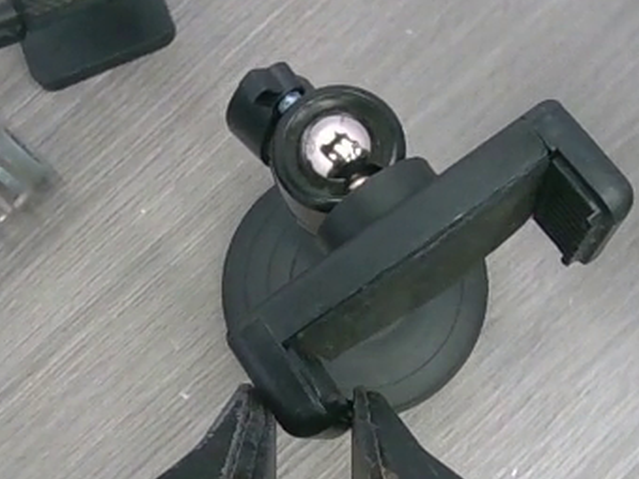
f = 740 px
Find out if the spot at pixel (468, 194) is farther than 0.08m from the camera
Yes.
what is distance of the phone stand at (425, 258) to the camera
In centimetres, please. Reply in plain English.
The phone stand at (425, 258) is at a depth of 13.0cm.
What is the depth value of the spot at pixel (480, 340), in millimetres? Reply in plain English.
The spot at pixel (480, 340) has a depth from the camera of 309mm.
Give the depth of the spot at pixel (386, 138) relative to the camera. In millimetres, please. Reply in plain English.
The range from the camera to the spot at pixel (386, 138) is 146mm.
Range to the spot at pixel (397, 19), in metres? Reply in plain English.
Looking through the camera, the spot at pixel (397, 19) is about 0.347m away.
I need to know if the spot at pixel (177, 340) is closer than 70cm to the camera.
Yes.
